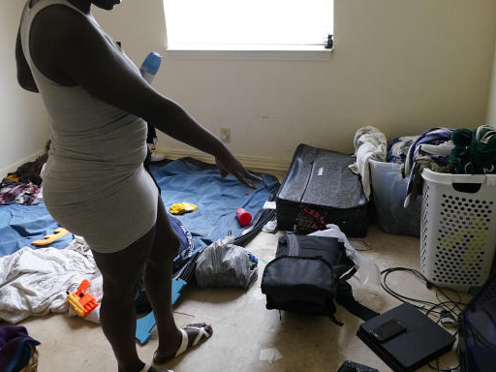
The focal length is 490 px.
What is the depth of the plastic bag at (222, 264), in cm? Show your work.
Edge pixels: (195, 264), (257, 264)
True span: about 28.5 cm
Span in the image = 257 - 195 = 62 px
Distance from the camera = focal length * true span / span in the image = 490 * 28.5 / 62 = 225.2 cm
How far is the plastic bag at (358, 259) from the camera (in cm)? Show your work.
Edge pixels: (320, 229), (378, 285)
True span: about 35.5 cm
Span in the image = sqrt((378 - 320)^2 + (285 - 229)^2) = 81 px
Distance from the camera = focal length * true span / span in the image = 490 * 35.5 / 81 = 214.8 cm
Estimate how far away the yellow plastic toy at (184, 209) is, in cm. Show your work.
Edge pixels: (168, 210), (197, 206)
True span: about 17.1 cm
Span in the image = sqrt((197 - 168)^2 + (210 - 206)^2) = 29 px
Distance from the camera = focal length * true span / span in the image = 490 * 17.1 / 29 = 288.9 cm
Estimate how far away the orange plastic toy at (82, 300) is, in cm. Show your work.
Edge pixels: (68, 303), (90, 282)
True span: about 13.4 cm
Span in the image = sqrt((90 - 68)^2 + (303 - 282)^2) = 30 px
Distance from the camera = focal length * true span / span in the image = 490 * 13.4 / 30 = 218.9 cm
